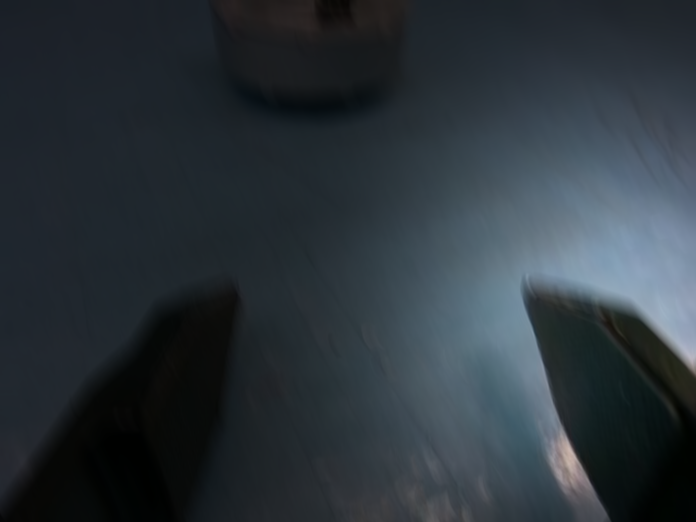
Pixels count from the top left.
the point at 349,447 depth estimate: 9.8 cm
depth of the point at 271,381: 10.8 cm
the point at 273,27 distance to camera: 17.0 cm
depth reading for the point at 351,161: 17.4 cm
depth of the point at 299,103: 20.1 cm
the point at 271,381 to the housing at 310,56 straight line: 13.4 cm
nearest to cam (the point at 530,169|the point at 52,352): The point at 52,352
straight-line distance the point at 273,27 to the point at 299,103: 3.7 cm
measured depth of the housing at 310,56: 17.5 cm
